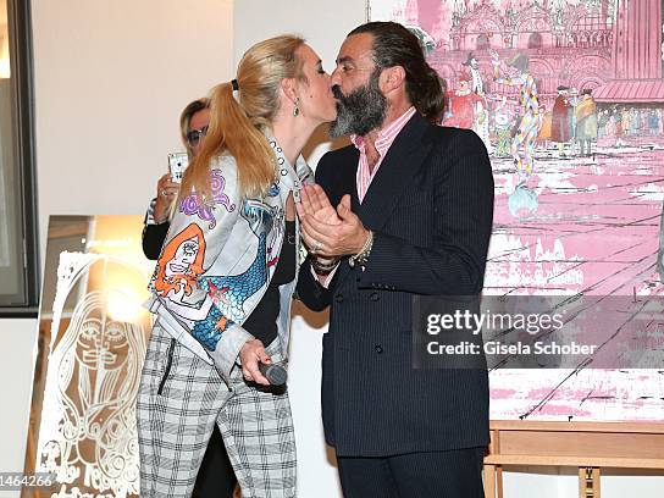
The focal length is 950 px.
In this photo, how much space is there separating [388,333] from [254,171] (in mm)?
512

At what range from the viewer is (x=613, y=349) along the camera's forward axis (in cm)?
319

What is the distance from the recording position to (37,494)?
3.91 meters

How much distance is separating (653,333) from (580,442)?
442 mm

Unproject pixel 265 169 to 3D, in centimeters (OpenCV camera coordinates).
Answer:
(-16, -19, 229)

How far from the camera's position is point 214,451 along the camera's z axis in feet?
10.4

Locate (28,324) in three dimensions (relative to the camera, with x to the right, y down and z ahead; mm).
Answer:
(-1378, 341, 4336)

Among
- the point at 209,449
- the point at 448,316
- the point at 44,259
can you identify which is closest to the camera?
the point at 448,316

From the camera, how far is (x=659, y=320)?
3159 mm

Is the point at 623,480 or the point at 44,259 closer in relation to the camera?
the point at 623,480

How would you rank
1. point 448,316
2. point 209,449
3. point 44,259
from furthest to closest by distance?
point 44,259
point 209,449
point 448,316

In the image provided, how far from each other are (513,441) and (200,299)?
1517 millimetres

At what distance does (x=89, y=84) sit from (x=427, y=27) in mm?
1724

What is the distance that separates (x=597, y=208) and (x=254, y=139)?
139cm

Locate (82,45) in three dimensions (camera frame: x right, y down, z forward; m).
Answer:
(-1.11, -0.91, 4.25)

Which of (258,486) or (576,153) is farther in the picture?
(576,153)

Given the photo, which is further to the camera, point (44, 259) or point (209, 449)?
point (44, 259)

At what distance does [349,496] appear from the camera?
244cm

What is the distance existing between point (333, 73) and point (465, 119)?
760 millimetres

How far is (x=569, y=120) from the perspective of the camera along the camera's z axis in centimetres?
321

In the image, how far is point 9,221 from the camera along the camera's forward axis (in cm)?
435

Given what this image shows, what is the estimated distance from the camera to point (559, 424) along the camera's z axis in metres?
3.19

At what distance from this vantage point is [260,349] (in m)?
2.15
